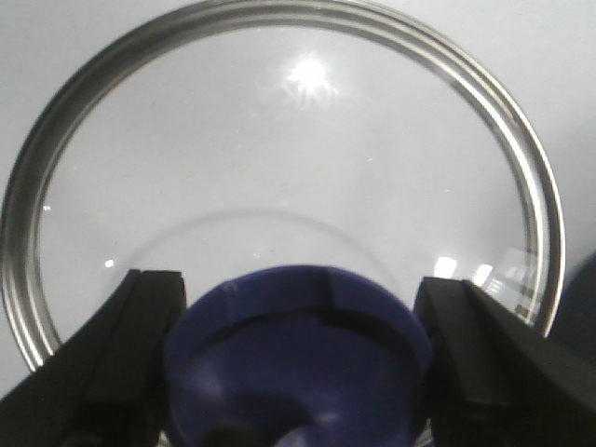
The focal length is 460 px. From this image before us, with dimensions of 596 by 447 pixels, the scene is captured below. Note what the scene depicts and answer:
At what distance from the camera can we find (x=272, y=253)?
0.241m

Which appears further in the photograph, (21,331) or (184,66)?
(184,66)

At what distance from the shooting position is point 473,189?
0.243 metres

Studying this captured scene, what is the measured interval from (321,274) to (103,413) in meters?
0.043

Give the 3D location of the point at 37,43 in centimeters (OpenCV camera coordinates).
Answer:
(-12.8, -7.8, 22.5)

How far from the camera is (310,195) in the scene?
0.239m

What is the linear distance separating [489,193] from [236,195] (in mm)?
134

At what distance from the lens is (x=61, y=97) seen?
16.0cm

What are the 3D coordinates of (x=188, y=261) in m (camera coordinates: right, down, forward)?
(-0.058, 0.030, 0.238)

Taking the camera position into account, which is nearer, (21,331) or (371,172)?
(21,331)

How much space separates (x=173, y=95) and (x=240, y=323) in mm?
170

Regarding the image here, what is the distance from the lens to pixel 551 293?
217mm

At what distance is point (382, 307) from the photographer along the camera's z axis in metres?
0.088

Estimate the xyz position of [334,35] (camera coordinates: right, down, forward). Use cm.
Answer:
(1.8, -8.4, 23.1)

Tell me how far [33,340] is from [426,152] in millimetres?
193

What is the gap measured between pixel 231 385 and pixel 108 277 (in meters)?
0.172

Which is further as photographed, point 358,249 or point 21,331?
point 358,249

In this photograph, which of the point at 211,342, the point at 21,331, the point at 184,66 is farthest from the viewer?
the point at 184,66

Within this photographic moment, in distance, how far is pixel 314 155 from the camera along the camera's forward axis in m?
0.237

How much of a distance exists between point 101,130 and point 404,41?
0.152m

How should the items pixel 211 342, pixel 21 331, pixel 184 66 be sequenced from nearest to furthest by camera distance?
pixel 211 342
pixel 21 331
pixel 184 66

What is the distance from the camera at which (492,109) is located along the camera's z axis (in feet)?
0.663

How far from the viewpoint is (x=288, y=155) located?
9.31 inches
